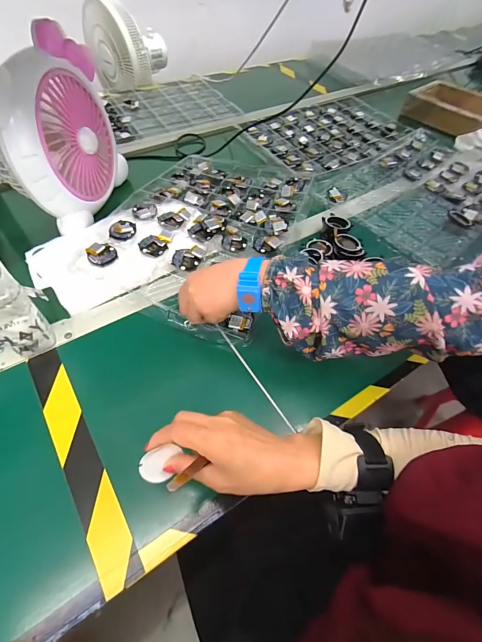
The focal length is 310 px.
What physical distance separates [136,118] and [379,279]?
79.9cm

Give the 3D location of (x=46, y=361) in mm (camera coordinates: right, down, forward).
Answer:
(-266, 56, 425)

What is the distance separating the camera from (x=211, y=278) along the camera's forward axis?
376 millimetres

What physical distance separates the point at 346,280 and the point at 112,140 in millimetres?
544

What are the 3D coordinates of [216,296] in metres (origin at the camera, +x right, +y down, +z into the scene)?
(-0.029, -0.029, 0.377)

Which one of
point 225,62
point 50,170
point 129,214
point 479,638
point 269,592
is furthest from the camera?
point 225,62

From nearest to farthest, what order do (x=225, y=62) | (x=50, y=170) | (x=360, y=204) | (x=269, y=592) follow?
(x=269, y=592) < (x=50, y=170) < (x=360, y=204) < (x=225, y=62)

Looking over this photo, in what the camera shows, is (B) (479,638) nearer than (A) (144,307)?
Yes

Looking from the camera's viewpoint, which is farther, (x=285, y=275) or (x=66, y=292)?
(x=66, y=292)

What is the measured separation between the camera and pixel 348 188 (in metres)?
0.685

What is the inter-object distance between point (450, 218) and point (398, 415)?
2.984ft

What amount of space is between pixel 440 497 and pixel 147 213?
0.548 meters

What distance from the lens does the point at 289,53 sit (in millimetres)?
1205

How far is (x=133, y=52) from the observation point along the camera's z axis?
945 mm

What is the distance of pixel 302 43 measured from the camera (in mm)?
1164

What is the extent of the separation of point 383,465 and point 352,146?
2.576ft

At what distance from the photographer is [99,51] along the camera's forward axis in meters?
1.025

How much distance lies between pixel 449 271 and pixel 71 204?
0.542m

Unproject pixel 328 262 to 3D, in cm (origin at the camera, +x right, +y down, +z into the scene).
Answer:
(9.8, -6.6, 34.8)

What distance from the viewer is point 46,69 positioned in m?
0.441

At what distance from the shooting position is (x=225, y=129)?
0.810m

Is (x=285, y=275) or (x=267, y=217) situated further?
(x=267, y=217)

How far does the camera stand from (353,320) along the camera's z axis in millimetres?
328
